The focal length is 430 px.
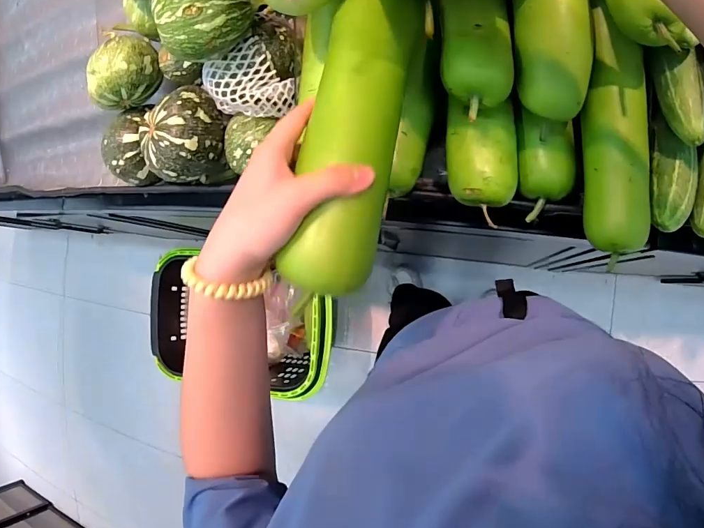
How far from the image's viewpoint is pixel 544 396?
20.8cm

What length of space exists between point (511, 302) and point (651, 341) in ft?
3.465

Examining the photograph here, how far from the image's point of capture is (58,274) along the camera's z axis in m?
1.845

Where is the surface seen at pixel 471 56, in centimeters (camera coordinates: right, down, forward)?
(9.4, -16.3, 29.9)

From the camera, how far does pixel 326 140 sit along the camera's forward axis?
27.7 centimetres

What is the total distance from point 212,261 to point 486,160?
239mm

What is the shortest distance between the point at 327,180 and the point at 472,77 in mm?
154

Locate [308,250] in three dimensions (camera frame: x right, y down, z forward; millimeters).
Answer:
(-27, -8, 268)

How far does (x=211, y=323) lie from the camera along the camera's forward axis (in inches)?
10.69

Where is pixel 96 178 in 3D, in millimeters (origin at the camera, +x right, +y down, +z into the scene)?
(-432, -147, 625)

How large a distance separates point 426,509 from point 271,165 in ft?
0.721

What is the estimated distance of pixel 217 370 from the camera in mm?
285

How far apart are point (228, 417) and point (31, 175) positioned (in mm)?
749

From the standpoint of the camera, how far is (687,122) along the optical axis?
0.885ft

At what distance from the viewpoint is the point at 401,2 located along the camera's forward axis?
0.983ft

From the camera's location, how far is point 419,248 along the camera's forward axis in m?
1.352

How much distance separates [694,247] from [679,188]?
0.629ft

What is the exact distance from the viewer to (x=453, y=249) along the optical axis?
4.343 ft
